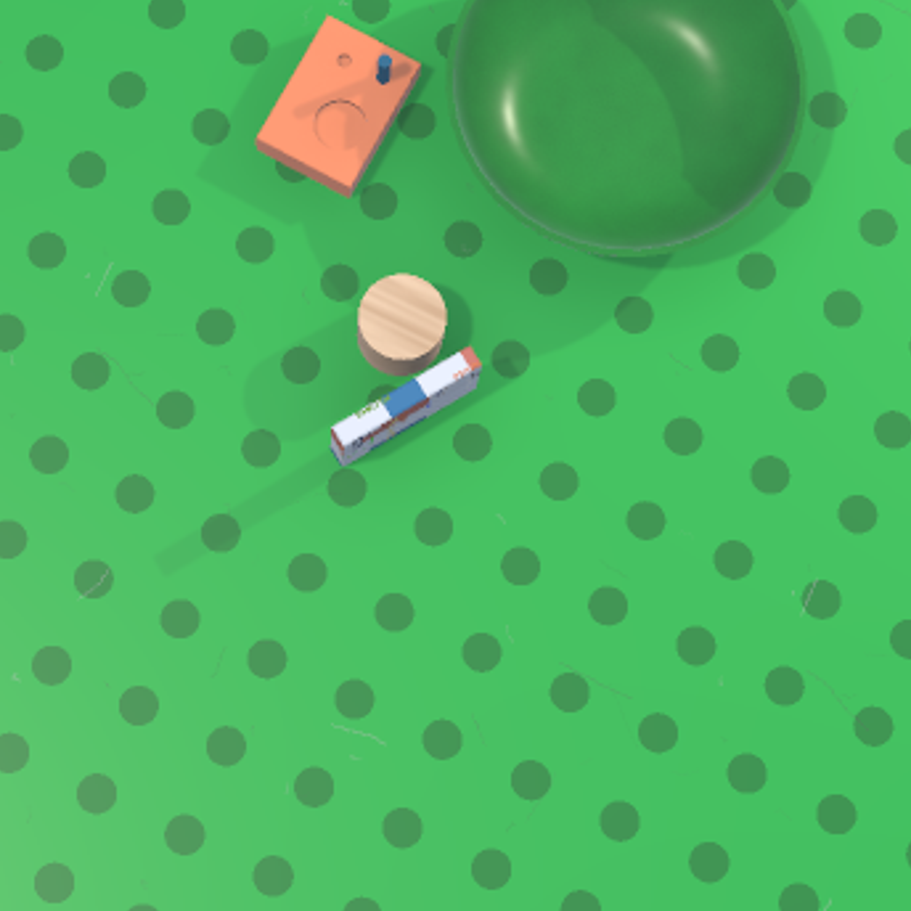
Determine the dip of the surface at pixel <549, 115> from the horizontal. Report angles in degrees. 0 degrees
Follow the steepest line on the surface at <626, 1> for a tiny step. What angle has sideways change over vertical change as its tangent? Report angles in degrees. 60 degrees
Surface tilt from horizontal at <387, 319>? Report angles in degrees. 0 degrees
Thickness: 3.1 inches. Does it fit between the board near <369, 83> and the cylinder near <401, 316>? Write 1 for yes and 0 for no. 0
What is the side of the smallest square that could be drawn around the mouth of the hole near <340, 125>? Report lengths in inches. 0.9 inches
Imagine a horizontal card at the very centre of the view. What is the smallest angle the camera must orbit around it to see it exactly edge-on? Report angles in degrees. 78 degrees
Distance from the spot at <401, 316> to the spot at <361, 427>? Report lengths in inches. 2.1 inches
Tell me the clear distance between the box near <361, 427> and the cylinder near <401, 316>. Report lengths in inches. 0.3 inches
